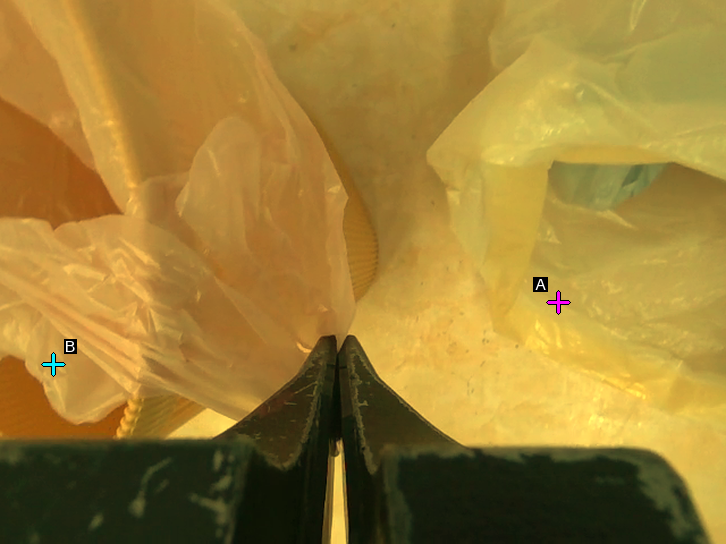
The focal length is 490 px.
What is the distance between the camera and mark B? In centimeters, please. 17.5 cm
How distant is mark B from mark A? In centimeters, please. 29.4 cm
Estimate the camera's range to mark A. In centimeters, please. 33.5 cm
